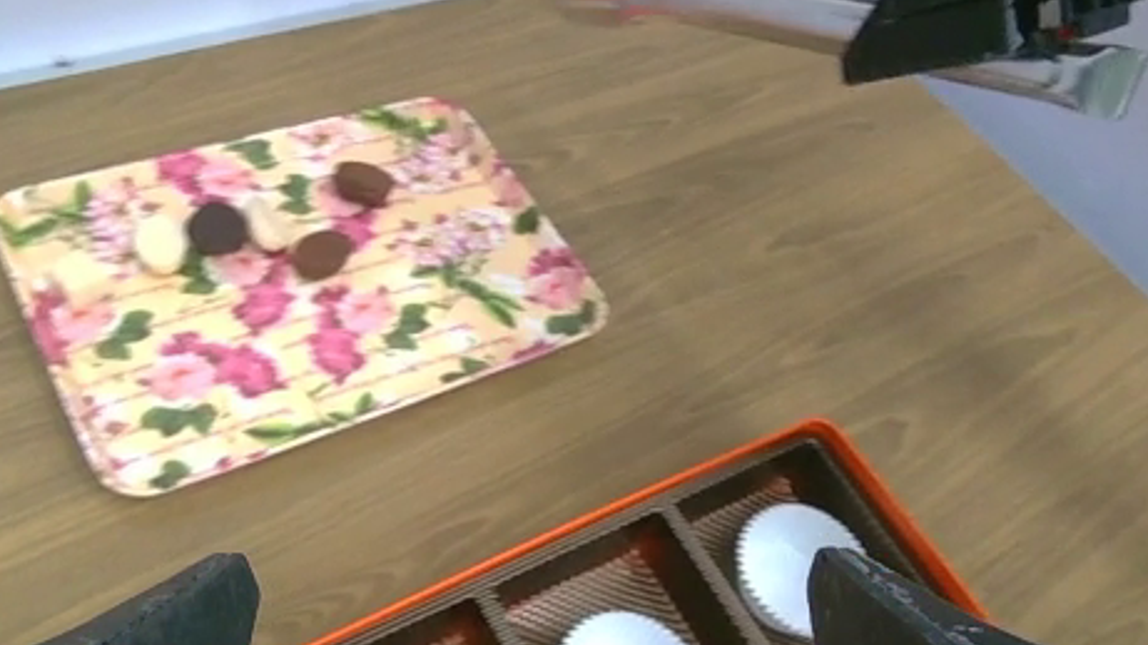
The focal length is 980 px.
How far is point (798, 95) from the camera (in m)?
0.752
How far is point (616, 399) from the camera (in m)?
0.558
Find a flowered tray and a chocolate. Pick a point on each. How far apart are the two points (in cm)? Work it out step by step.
Flowered tray: at (222, 364), depth: about 51.1 cm
Chocolate: at (362, 185), depth: about 58.0 cm
Offset across the image: about 12.9 cm
Depth offset = 58.0 - 51.1 = 6.9 cm
Total distance = sqrt(offset across the image^2 + depth offset^2) = sqrt(12.9^2 + 6.9^2) = 14.6 cm
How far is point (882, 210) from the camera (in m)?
0.699
